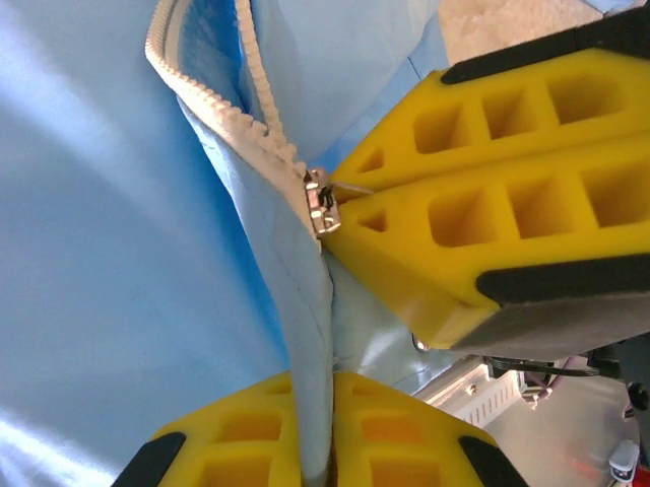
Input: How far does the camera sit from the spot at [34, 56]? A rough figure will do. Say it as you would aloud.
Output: Nineteen centimetres
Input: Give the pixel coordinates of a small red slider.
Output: Not in frame
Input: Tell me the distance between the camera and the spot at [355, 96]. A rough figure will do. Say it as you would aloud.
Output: Thirty centimetres
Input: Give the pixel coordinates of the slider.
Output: [323, 203]
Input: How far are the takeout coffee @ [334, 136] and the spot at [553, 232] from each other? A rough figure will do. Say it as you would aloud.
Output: No takeout coffee in view
